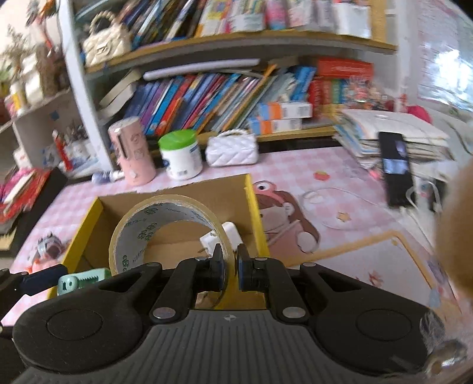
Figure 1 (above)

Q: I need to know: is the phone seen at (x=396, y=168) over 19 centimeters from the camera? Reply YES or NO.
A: YES
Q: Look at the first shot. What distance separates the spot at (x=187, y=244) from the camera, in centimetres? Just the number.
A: 35.7
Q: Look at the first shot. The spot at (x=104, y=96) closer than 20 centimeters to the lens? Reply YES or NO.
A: NO
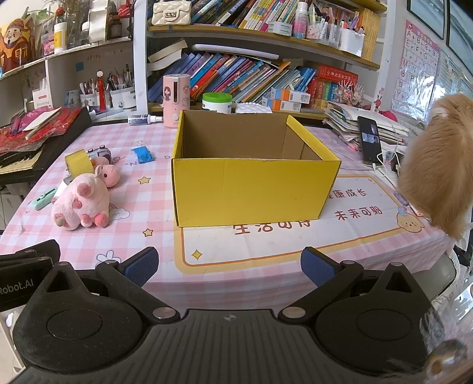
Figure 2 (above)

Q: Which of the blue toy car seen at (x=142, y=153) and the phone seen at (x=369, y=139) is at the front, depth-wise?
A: blue toy car
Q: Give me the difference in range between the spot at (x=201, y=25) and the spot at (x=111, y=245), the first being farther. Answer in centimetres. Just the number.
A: 25.5
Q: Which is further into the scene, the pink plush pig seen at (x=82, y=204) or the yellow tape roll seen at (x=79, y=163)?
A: yellow tape roll
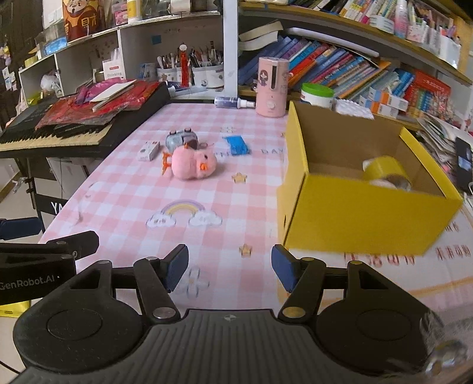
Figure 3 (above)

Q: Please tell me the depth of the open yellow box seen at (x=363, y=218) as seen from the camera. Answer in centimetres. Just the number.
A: 20.6
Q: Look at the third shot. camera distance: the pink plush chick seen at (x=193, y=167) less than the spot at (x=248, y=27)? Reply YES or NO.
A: YES
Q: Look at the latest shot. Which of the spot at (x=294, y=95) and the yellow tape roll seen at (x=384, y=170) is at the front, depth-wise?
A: yellow tape roll seen at (x=384, y=170)
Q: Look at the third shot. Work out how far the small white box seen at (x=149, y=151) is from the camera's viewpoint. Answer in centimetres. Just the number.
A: 40.9
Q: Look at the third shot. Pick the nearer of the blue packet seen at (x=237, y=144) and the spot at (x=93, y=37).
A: blue packet seen at (x=237, y=144)
